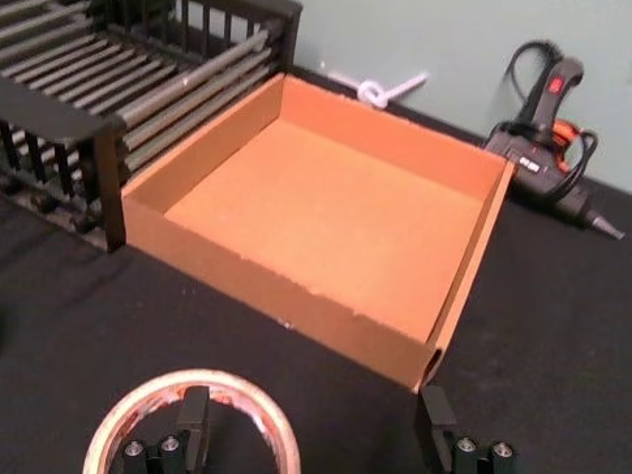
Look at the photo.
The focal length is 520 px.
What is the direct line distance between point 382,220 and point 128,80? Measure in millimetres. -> 254mm
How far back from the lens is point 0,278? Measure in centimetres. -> 28.3cm
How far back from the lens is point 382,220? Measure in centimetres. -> 37.2cm
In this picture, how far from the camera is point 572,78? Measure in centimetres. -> 40.3cm
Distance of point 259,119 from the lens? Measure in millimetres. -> 419mm
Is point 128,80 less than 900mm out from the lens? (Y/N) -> Y
